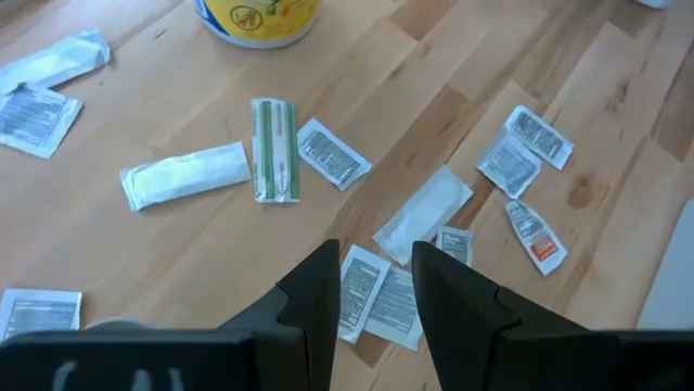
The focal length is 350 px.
Question: how far left-right is the plain white wrapper at 445,193 relative to the hand
Answer: Should be 2.6 in to the right.

Question: what sideways move puts the gripper in line with the white packet at 177,177?
Answer: 5.5 in to the left, roughly.

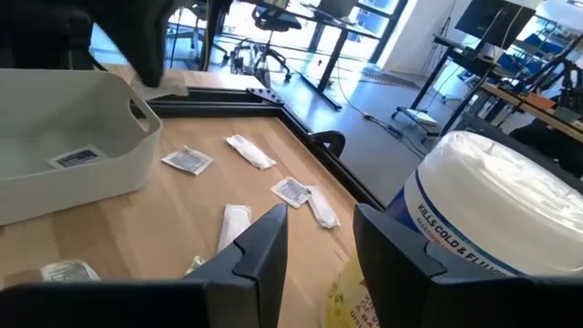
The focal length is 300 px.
Question: how far left-right is the white packet at 248,149 relative to the hand
Answer: Should be 3.5 in to the left.

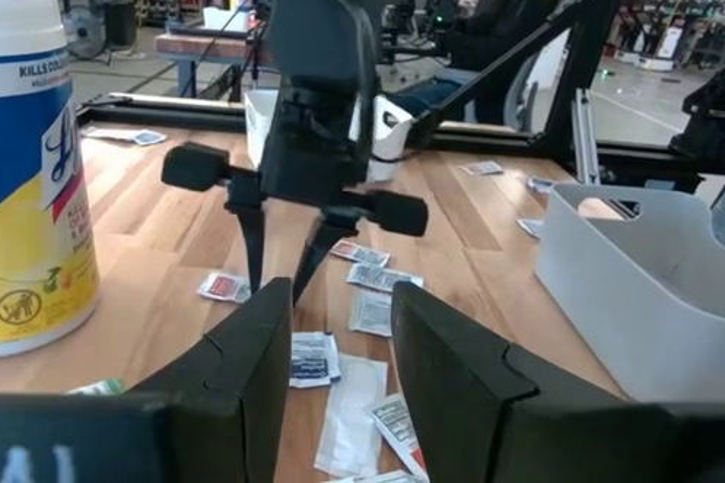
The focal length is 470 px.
Question: how far left-right is the white bin at 663,299 relative to the hand
Answer: Should be 7.7 in to the right.

